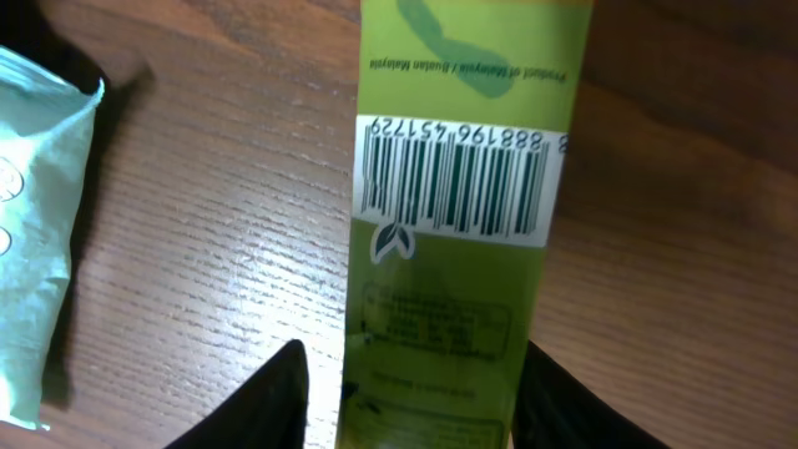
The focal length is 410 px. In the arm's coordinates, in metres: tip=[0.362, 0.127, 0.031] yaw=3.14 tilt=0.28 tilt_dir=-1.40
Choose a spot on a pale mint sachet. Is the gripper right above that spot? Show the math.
Pale mint sachet: pixel (36, 225)
Where the gripper would land: (394, 371)
Gap right in the picture ≈ -0.107 m
Gap up in the picture ≈ 0.030 m
Picture right, in the arm's axes = (cos(yaw), sin(yaw)) = (cos(3.14), sin(3.14)) = (-1.000, 0.002)
Picture up, in the arm's axes = (-sin(yaw), cos(yaw)) = (-0.002, -1.000)
Move = gap right × picture right + gap up × picture up = -0.107 × (-1.000, 0.002) + 0.030 × (-0.002, -1.000) = (0.107, -0.030) m
Target = tip + move = (0.362, 0.127) + (0.107, -0.030) = (0.469, 0.097) m
Distance to move = √(0.107² + (-0.030)²) = 0.111 m
Lined up (within 0.02 m)? 0.111 ≥ 0.02, so no
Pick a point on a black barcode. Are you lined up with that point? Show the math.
Black barcode: pixel (455, 182)
Where the gripper would land: (394, 371)
Gap right in the picture ≈ 0.011 m
Gap up in the picture ≈ 0.045 m
Picture right, in the arm's axes = (cos(yaw), sin(yaw)) = (cos(3.14), sin(3.14)) = (-1.000, 0.002)
Picture up, in the arm's axes = (-sin(yaw), cos(yaw)) = (-0.002, -1.000)
Move = gap right × picture right + gap up × picture up = 0.011 × (-1.000, 0.002) + 0.045 × (-0.002, -1.000) = (-0.011, -0.045) m
Target = tip + move = (0.362, 0.127) + (-0.011, -0.045) = (0.351, 0.082) m
Distance to move = √((-0.011)² + (-0.045)²) = 0.046 m
Lined up (within 0.02 m)? 0.046 ≥ 0.02, so no
